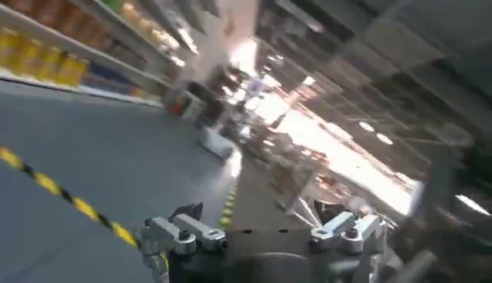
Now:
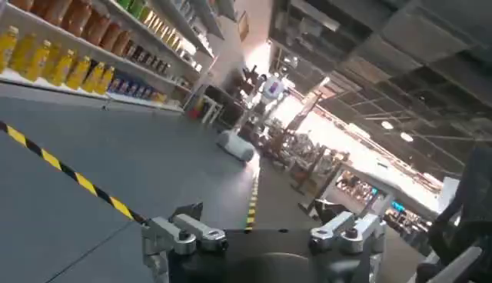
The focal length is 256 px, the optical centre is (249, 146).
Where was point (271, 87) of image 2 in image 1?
[253, 84]
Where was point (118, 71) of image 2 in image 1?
[94, 64]
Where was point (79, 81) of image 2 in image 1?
[49, 74]
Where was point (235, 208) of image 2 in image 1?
[211, 207]
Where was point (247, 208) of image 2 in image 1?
[224, 207]
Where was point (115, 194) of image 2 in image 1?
[82, 193]
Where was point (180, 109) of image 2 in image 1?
[160, 105]
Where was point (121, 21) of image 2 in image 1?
[96, 13]
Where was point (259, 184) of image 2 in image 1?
[238, 183]
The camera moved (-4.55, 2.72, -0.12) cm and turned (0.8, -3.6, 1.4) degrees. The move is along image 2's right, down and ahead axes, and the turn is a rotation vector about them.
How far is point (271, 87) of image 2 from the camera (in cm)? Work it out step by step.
Same point in image 1: (253, 84)
Lens distortion: small
Corrected for the turn = (253, 84) rotated by (-0.8, 3.6, -1.4) degrees = (268, 87)
Parallax in x = 268 - 271 = -3 px, too small to triangulate
Depth ~ 367.7 cm
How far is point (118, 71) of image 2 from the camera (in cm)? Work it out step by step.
Same point in image 1: (94, 64)
Lens distortion: small
Corrected for the turn = (94, 64) rotated by (-0.8, 3.6, -1.4) degrees = (114, 74)
Parallax in x = 114 - 118 = -4 px, too small to triangulate
Depth ~ 216.5 cm
